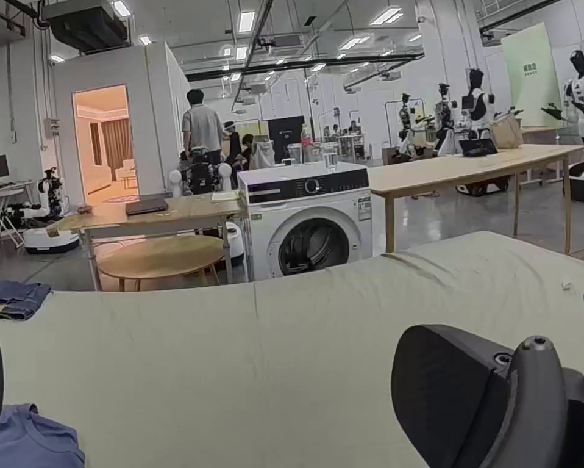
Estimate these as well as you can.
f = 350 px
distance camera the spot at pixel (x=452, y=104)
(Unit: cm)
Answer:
The depth is 500.6 centimeters.
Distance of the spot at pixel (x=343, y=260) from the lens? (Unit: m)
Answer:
1.776 meters from the camera.
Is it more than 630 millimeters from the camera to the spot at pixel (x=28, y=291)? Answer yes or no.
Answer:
Yes.
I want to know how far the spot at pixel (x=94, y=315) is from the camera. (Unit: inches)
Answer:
Estimated at 36.1 inches.
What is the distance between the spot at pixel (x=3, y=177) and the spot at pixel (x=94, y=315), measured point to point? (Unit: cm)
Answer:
Estimated: 533.3 centimeters.
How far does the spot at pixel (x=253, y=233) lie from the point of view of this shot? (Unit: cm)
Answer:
It's 157.7 centimeters away.
